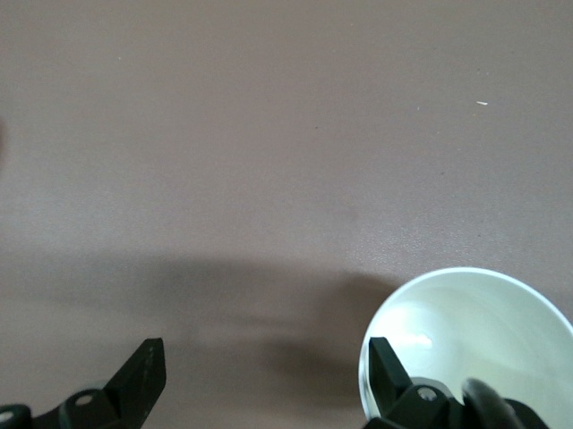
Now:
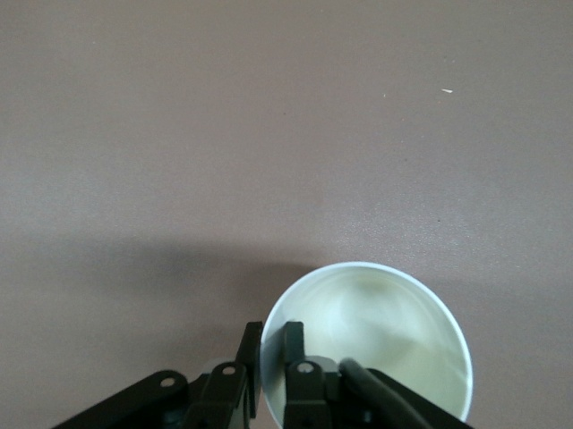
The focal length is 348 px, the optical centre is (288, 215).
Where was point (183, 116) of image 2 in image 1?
[211, 131]
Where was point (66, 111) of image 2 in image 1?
[91, 126]
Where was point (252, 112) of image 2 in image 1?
[282, 126]
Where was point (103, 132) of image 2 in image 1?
[129, 148]
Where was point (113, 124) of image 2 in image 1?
[139, 139]
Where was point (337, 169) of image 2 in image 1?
[373, 183]
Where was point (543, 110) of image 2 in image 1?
out of view
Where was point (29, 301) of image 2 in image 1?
[50, 324]
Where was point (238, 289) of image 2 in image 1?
[272, 309]
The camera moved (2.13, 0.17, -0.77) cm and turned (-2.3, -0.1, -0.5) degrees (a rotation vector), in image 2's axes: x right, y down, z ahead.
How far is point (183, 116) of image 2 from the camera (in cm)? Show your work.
Same point in image 1: (211, 131)
Lens distortion: small
Corrected for the turn = (211, 131) rotated by (2.3, 0.1, 0.5) degrees = (212, 115)
Shift in x = 212 - 183 = 29 px
Pixels from centre = 212 - 288 = -76 px
Depth = (focal length * move right - pixels from centre * move ahead) / shift = (348 * 2.13 - (-76) * (-0.77)) / 29 = (741.24 - 58.52) / 29 = 682.72 / 29 = 23.5 cm
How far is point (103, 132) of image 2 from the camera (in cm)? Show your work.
Same point in image 1: (129, 148)
Lens distortion: small
Corrected for the turn = (129, 148) rotated by (2.3, 0.1, 0.5) degrees = (129, 132)
Shift in x = 129 - 103 = 26 px
Pixels from centre = 129 - 288 = -159 px
Depth = (focal length * move right - pixels from centre * move ahead) / shift = (348 * 2.13 - (-159) * (-0.77)) / 26 = (741.24 - 122.43) / 26 = 618.81 / 26 = 23.8 cm
